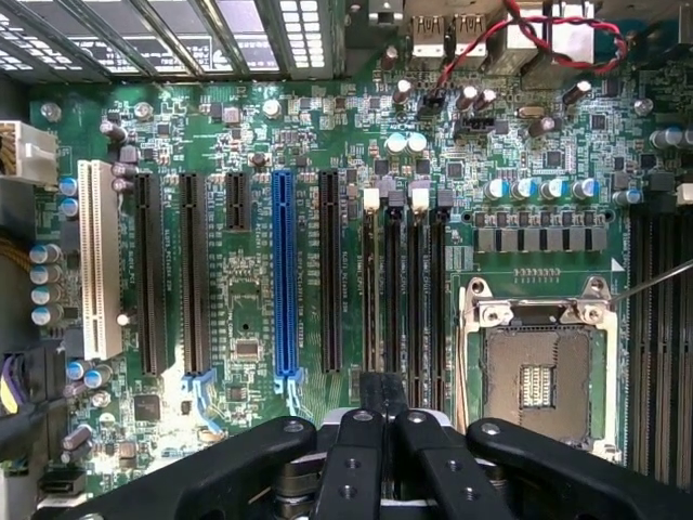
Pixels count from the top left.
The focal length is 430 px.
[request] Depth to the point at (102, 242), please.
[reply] 0.179 metres
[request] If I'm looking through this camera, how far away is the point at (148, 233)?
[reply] 0.182 metres
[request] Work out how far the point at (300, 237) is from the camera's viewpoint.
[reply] 0.193 metres
